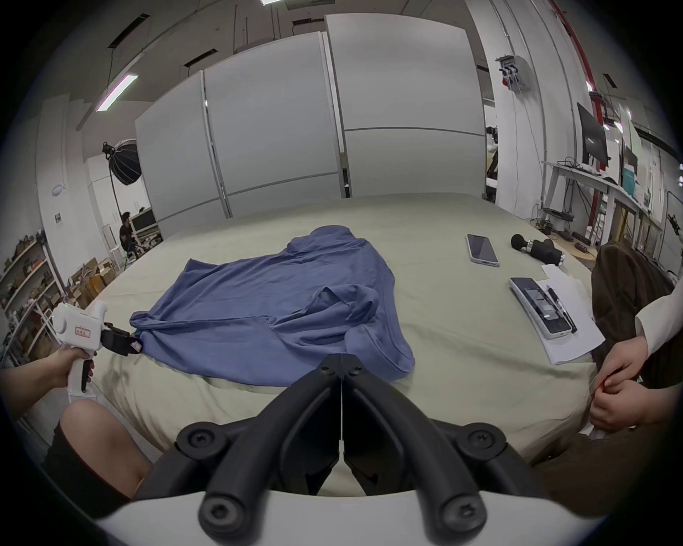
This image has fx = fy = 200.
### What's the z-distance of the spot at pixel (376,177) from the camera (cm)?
Roughly 138.3 centimeters.

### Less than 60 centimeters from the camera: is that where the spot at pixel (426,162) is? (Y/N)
N.

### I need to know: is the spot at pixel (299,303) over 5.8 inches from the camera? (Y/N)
Y.

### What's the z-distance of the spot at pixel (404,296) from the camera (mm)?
Around 349 millimeters.

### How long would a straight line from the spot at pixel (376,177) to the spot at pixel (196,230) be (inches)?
About 50.9 inches, straight-line.

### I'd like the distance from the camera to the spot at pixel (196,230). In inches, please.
That's 41.0 inches.

